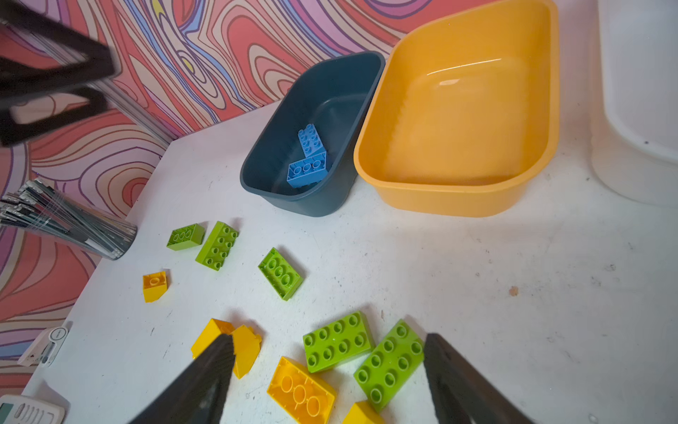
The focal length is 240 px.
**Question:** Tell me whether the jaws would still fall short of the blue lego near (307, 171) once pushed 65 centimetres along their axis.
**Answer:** no

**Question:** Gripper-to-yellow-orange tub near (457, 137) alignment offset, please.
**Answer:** 16.1 centimetres to the right, 3.4 centimetres up

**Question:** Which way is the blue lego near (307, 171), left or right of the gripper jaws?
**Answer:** left

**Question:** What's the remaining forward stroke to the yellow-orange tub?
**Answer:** about 22.5 centimetres

